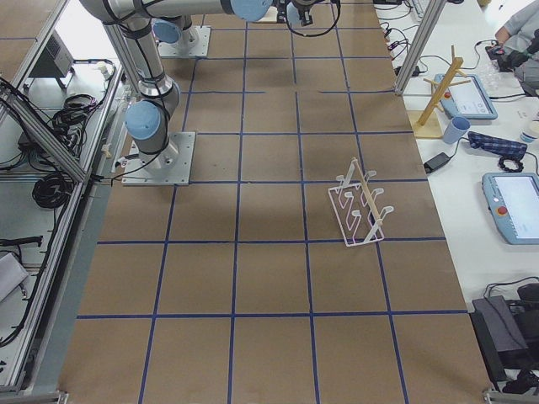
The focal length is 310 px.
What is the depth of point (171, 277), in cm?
100.5
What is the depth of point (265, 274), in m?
1.006
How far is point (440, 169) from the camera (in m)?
1.297
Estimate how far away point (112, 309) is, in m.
0.955
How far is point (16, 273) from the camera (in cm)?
162.2
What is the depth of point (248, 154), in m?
1.249
